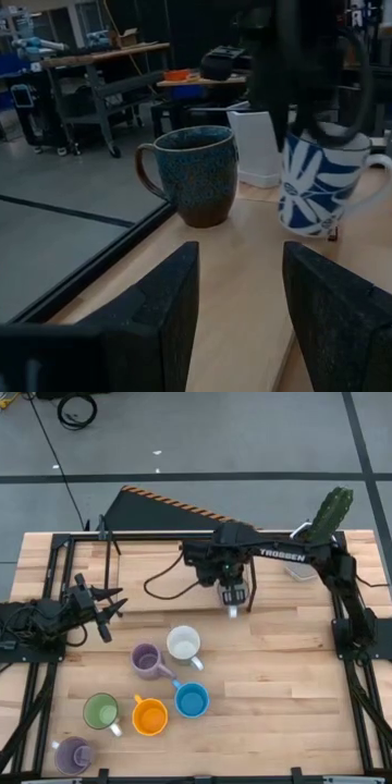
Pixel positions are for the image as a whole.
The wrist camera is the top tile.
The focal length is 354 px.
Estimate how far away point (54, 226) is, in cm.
241.8
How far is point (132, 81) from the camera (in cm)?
359.9
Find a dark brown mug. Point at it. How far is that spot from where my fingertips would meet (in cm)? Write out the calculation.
Where the fingertips would meet: at (247, 261), depth ≈ 11.0 cm
Dark brown mug: at (195, 173), depth ≈ 40.5 cm
Forward = object depth − fingertip depth = 40.5 − 11.0 = 29.5 cm
Right of the fingertips ≈ -3.2 cm
Down from the fingertips ≈ -4.9 cm
Straight-line distance = √(forward² + right² + down²) = √(29.5² + (-3.2)² + (-4.9)²) = 30.1 cm
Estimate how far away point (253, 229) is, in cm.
44.6
